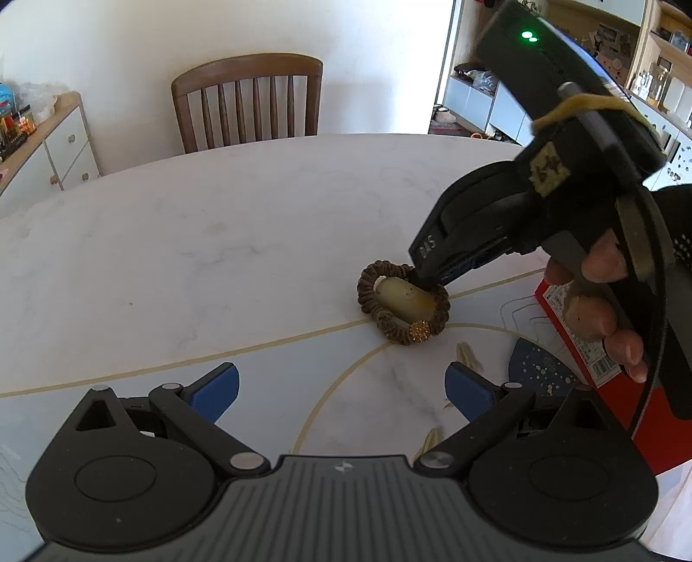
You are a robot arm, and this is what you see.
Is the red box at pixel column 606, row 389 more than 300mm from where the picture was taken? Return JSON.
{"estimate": false}

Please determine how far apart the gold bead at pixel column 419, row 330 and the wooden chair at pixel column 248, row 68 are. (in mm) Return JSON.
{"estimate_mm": 931}

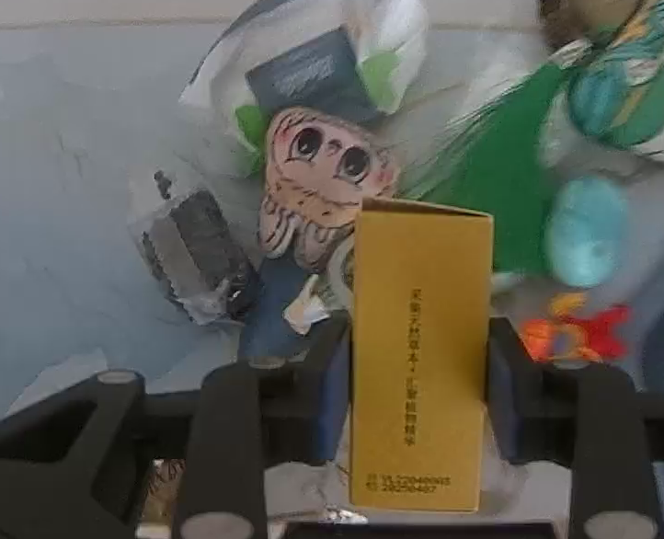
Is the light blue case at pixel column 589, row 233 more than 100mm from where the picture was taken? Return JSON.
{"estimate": true}

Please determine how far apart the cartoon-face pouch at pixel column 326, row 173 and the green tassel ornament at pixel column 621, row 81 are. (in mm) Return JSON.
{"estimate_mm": 108}

